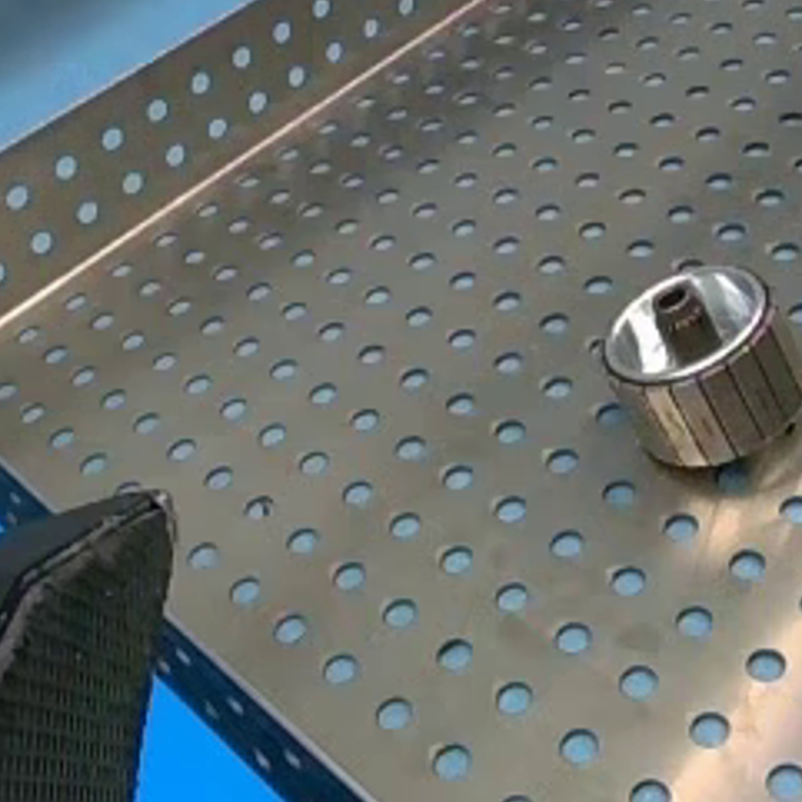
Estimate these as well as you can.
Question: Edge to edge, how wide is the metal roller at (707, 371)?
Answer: A gripper closing on the metal roller at (707, 371) needs an opening of about 33 mm.

